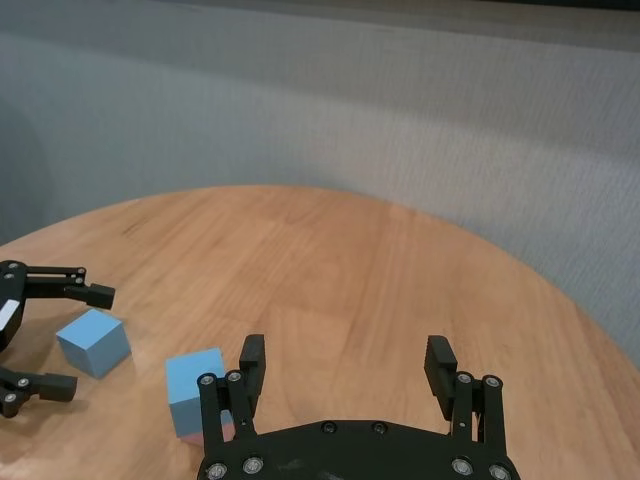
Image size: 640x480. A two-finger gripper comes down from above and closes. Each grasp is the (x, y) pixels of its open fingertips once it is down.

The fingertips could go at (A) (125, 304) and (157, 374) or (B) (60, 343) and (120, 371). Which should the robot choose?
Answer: B

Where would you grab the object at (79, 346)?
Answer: [[58, 373], [128, 330]]

